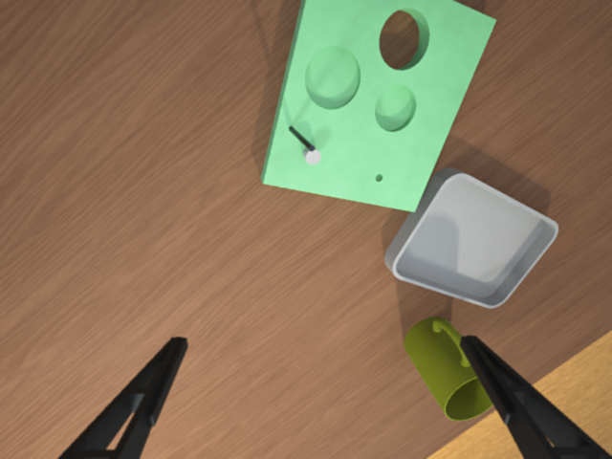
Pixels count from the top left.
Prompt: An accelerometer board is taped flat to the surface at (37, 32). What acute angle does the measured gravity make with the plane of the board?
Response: 90 deg

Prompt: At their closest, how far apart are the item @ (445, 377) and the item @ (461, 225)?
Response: 2.8cm

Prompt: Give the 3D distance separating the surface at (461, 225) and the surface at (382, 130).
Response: 15.6cm

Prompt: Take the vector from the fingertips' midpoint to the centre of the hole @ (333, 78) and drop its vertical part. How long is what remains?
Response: 9.3cm

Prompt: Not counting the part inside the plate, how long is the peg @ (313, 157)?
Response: 1.2cm

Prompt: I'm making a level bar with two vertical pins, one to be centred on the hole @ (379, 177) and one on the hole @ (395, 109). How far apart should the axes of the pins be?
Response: 6.0cm

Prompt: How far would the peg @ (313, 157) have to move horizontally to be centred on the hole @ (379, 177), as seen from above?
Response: 7.0cm

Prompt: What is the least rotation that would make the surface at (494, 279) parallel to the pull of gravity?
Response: 90 deg

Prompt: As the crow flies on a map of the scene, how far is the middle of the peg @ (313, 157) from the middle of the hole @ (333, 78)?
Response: 6.0cm

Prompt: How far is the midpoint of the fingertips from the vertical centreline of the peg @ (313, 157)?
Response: 4.6cm

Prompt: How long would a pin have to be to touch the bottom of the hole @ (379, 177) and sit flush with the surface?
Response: 0.4cm

